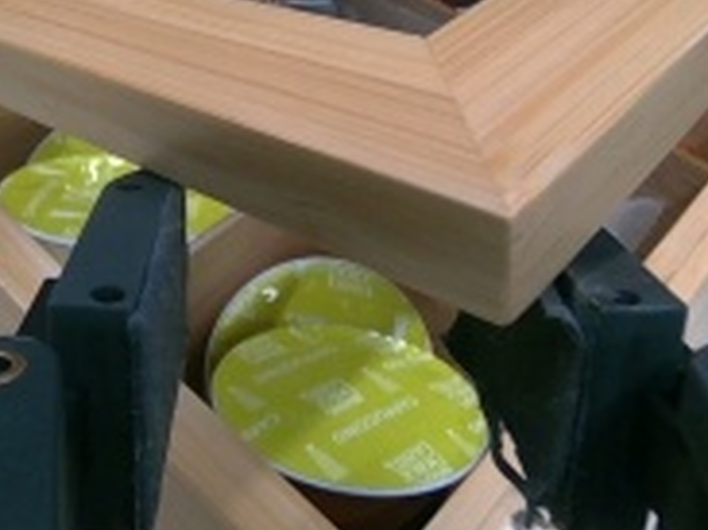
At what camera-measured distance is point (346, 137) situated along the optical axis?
78mm

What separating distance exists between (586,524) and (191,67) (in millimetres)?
61

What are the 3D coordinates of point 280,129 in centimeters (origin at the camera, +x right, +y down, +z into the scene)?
(-0.7, -1.3, 8.0)

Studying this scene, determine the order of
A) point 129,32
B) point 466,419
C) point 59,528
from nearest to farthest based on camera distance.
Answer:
point 59,528 → point 129,32 → point 466,419

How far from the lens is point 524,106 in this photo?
80 mm

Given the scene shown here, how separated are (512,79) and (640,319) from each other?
26 millimetres

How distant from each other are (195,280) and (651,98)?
0.115 meters

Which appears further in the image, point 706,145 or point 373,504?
point 706,145

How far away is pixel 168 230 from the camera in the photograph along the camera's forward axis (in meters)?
0.090

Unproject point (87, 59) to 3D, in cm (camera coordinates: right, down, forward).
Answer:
(-3.1, -2.4, 9.5)

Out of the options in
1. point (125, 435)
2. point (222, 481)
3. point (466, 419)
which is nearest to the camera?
point (125, 435)

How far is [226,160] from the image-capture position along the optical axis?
0.087 metres

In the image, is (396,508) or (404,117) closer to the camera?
(404,117)

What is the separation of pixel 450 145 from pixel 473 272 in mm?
12

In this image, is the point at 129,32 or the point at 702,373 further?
the point at 129,32

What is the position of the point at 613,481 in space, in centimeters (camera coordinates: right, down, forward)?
(2.3, 2.0, 8.2)

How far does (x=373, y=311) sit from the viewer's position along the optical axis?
19.7 cm

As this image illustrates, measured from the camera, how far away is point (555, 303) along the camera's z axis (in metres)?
0.081

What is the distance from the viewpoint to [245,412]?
0.156m

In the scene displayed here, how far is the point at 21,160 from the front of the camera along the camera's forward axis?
20.6cm

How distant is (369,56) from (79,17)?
0.145 feet

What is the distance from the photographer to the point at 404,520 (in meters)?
0.155
